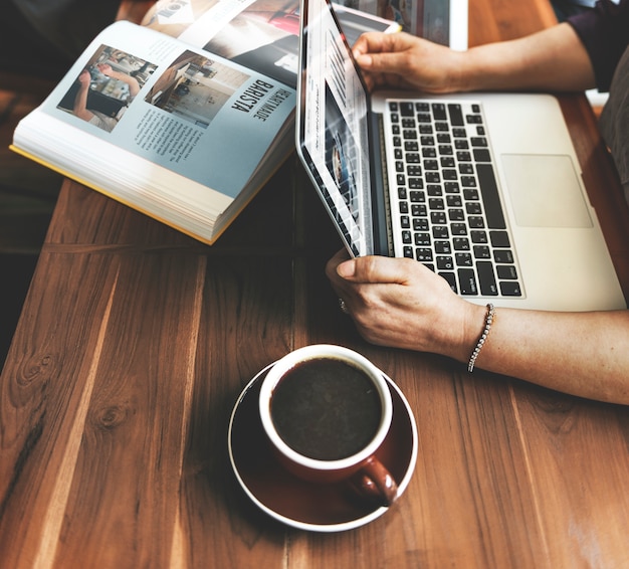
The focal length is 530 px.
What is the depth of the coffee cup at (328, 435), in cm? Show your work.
Opposite edges: (328, 344), (328, 482)
True span ≈ 12.1 cm
Apparent span = 482 - 344 = 138 px
Depth = focal length × true span / apparent span = 530 × 12.1 / 138 = 46.5 cm
